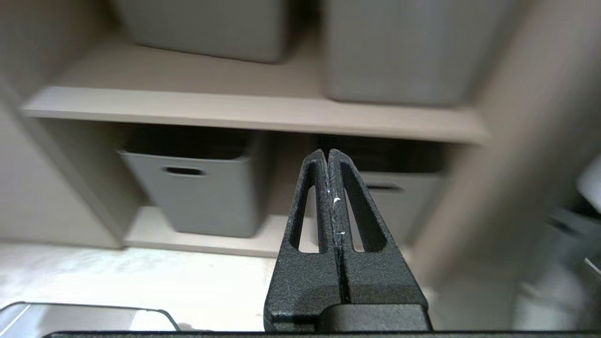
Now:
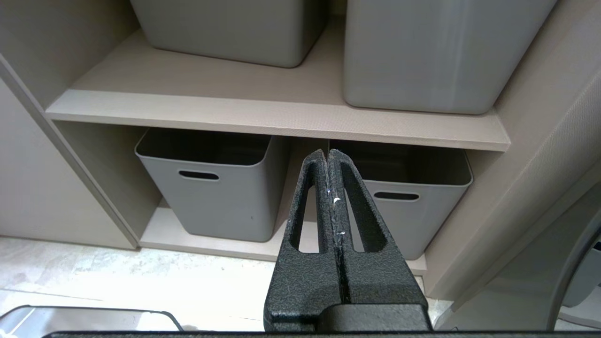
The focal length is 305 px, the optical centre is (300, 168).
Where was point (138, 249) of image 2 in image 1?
[123, 248]
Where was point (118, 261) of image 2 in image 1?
[104, 261]
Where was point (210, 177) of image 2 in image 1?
[196, 173]
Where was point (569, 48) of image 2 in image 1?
[535, 43]
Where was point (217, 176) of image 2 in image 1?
[203, 172]
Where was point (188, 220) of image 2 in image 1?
[175, 217]
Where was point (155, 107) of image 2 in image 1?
[138, 104]
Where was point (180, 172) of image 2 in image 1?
[166, 169]
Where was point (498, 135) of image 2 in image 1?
[474, 127]
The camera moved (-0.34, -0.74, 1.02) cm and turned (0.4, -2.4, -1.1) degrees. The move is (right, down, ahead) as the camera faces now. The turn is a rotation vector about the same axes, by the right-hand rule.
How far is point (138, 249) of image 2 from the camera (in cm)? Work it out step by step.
Same point in image 1: (123, 248)
Lens distortion: small
Corrected for the turn = (123, 248) rotated by (-0.4, 2.4, 1.1) degrees = (138, 245)
Parallax in y = 245 − 249 = -4 px, too small to triangulate
Depth by eye ≈ 79.1 cm
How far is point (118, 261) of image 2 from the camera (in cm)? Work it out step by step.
Same point in image 1: (104, 261)
Lens distortion: small
Corrected for the turn = (104, 261) rotated by (-0.4, 2.4, 1.1) degrees = (120, 257)
Parallax in y = 257 − 261 = -4 px, too small to triangulate
Depth by eye ≈ 76.8 cm
